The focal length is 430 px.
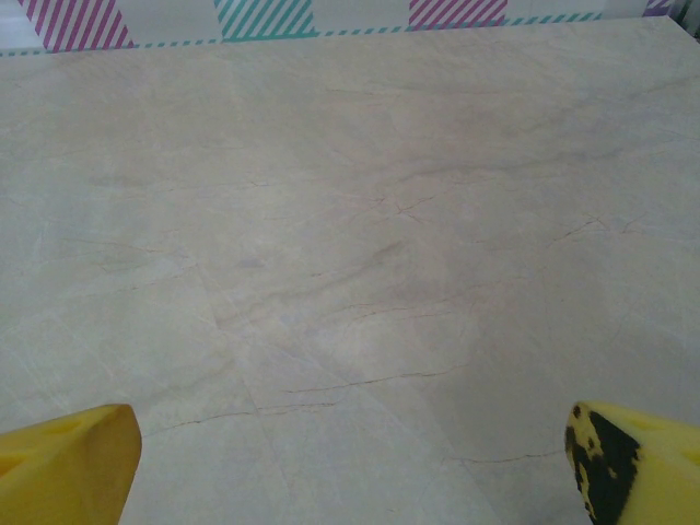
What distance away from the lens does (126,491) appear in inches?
3.56

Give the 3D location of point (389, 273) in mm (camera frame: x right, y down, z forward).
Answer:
(21, 5, 202)

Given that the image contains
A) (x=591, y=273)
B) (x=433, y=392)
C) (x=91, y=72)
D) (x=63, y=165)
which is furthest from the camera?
(x=91, y=72)

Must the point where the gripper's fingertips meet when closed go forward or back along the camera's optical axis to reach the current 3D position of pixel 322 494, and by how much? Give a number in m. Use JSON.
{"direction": "forward", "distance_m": 0.051}

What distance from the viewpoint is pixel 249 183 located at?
9.88 inches

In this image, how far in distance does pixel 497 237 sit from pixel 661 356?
83mm

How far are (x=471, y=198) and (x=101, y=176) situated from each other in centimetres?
22.2

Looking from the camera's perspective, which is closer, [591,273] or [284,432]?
[284,432]

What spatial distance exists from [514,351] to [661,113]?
8.29 inches

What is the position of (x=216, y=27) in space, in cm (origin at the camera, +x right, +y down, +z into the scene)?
(-12.0, -22.1, 39.8)

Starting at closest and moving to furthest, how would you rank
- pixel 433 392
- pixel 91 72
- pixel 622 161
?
1. pixel 433 392
2. pixel 622 161
3. pixel 91 72

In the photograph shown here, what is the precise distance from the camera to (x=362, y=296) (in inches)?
7.67

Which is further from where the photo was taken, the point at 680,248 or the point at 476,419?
the point at 680,248

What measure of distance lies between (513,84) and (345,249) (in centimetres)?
19.2

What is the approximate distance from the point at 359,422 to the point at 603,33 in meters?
0.369

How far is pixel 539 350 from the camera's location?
173 mm

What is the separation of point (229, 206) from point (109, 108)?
0.158 meters

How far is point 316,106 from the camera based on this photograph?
30.0 cm

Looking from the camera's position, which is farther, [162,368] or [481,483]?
[162,368]

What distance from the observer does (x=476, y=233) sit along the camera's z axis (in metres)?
0.215

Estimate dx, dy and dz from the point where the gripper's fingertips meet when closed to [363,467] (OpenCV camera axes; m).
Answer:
(0.005, 0.036, 0.056)

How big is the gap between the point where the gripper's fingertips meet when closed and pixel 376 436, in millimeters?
69

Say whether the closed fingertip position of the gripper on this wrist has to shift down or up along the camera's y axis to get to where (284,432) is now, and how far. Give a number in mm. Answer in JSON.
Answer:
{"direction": "down", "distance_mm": 27}

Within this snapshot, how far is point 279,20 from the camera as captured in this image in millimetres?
393

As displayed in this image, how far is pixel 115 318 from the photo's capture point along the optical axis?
19.5 cm

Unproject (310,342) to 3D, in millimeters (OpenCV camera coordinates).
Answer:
(-15, 33, 182)

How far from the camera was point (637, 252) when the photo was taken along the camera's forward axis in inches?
7.92
